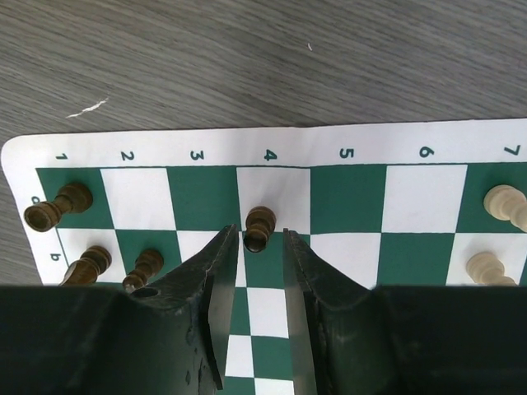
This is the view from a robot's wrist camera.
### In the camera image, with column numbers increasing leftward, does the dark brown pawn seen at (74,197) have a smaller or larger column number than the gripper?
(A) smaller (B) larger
(B) larger

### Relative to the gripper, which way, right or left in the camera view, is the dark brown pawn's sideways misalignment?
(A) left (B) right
(A) left

